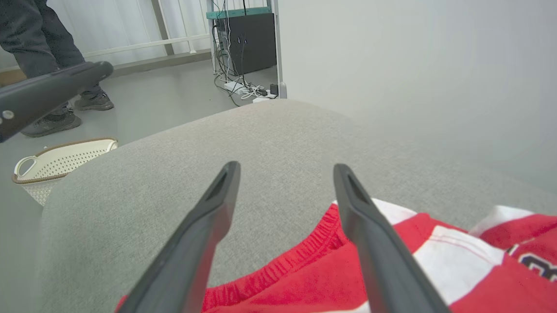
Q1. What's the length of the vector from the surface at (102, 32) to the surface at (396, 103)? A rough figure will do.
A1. 288cm

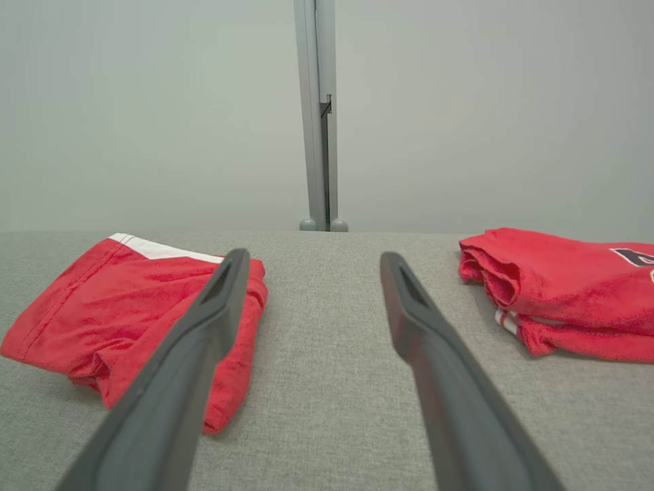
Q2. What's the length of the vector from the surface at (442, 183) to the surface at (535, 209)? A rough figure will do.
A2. 19cm

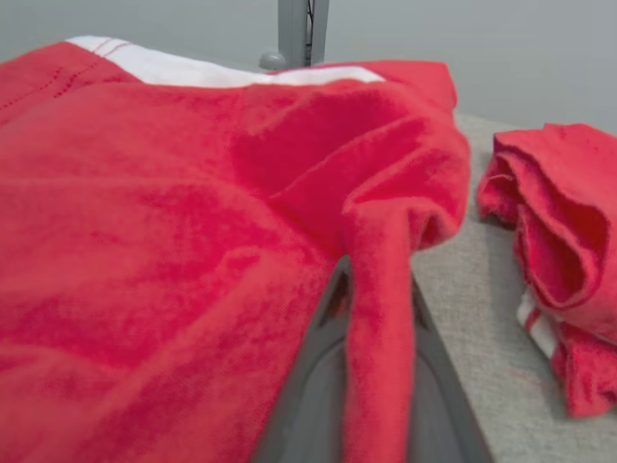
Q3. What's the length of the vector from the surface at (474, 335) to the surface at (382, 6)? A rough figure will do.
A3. 46cm

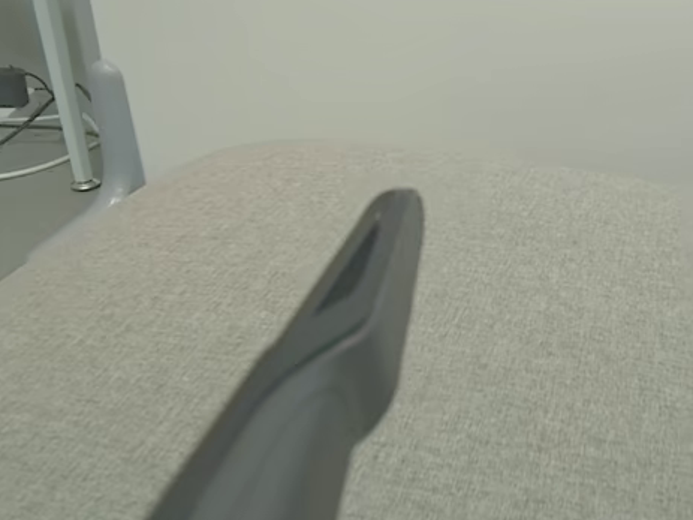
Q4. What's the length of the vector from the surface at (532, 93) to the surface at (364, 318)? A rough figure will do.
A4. 67cm

